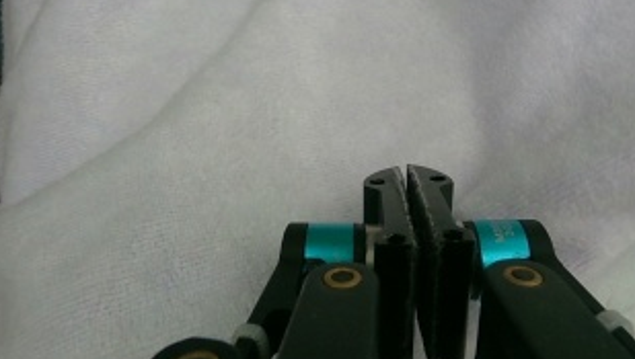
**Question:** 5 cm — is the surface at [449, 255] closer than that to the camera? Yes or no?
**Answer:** no

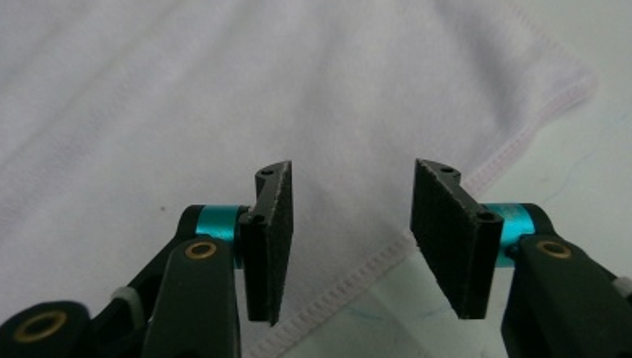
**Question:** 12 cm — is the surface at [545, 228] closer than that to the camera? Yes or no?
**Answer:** yes

